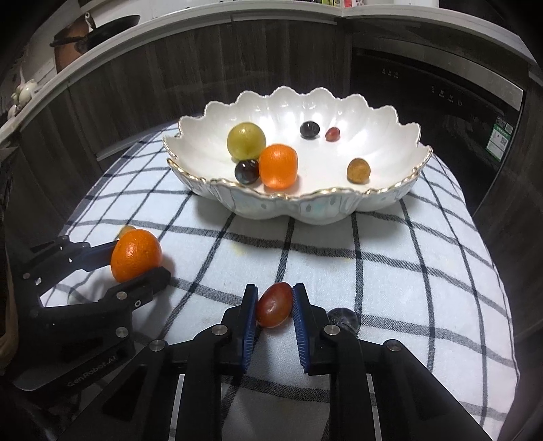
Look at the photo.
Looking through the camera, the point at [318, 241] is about 17.2cm away.
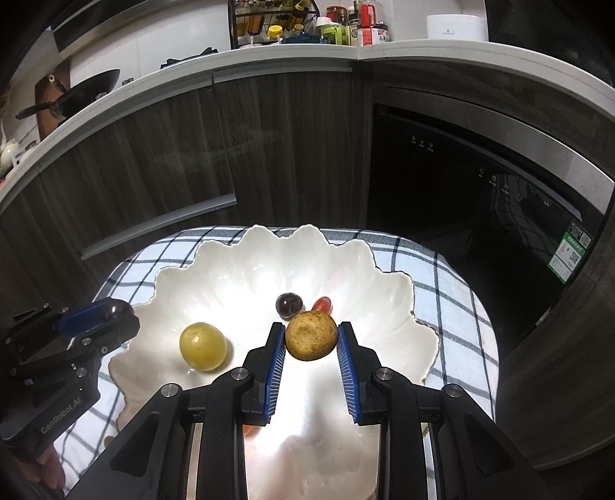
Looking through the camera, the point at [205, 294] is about 25.8cm away.
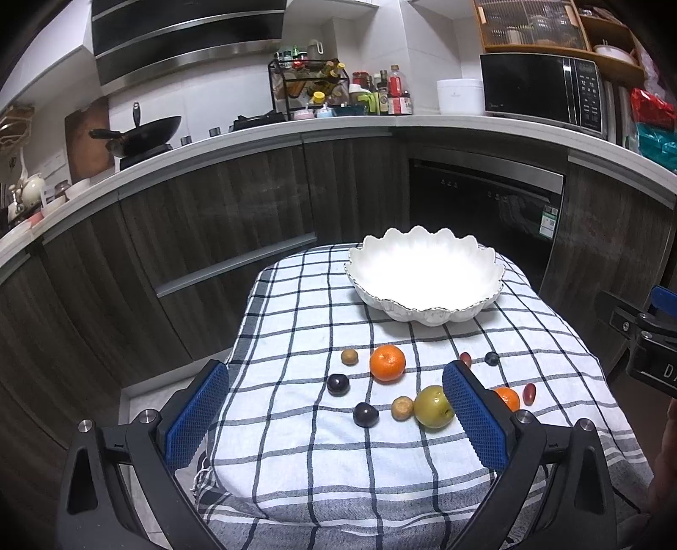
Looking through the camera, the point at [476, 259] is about 46.1cm away.
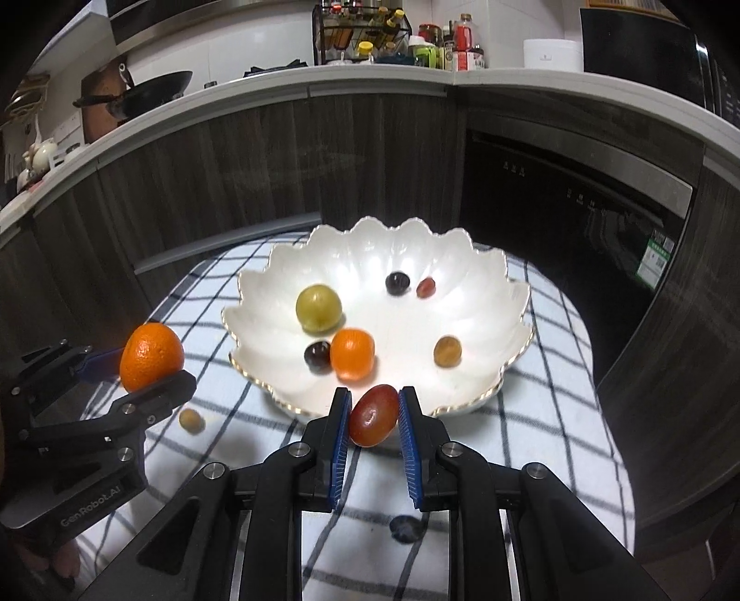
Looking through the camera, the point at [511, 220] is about 58.4cm away.
